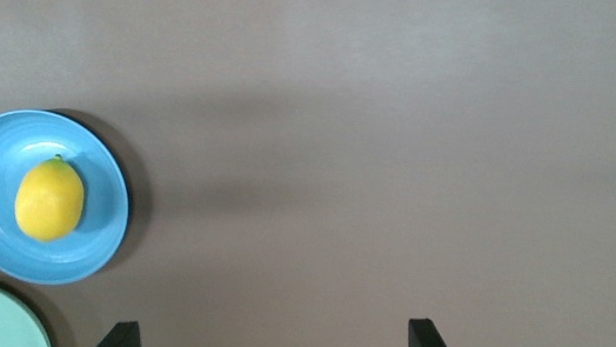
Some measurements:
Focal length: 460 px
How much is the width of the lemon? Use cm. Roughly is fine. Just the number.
8

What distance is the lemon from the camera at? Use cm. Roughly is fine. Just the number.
47

